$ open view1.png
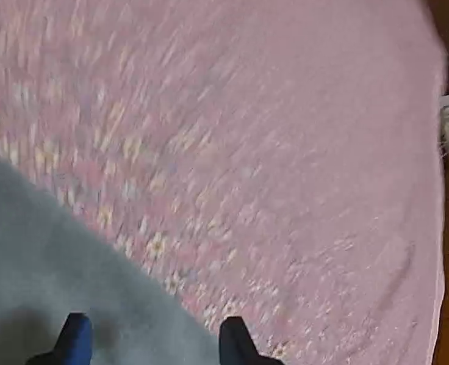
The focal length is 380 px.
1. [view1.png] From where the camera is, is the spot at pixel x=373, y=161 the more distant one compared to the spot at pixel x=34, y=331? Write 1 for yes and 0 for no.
1
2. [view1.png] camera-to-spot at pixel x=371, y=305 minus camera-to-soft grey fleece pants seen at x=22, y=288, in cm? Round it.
33 centimeters
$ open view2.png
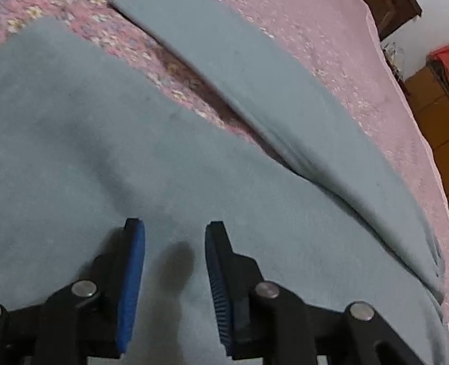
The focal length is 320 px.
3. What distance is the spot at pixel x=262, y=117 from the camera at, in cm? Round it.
23 centimeters
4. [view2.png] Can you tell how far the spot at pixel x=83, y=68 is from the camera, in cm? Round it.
13 centimeters
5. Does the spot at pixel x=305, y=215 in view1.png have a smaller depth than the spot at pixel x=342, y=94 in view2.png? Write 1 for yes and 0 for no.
1
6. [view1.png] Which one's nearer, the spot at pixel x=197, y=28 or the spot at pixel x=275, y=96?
the spot at pixel x=197, y=28
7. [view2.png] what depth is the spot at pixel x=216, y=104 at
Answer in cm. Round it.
21 centimeters
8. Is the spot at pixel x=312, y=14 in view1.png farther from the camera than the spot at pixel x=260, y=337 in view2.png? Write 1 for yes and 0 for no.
1
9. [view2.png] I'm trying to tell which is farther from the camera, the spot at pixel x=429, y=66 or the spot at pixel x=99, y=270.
the spot at pixel x=429, y=66
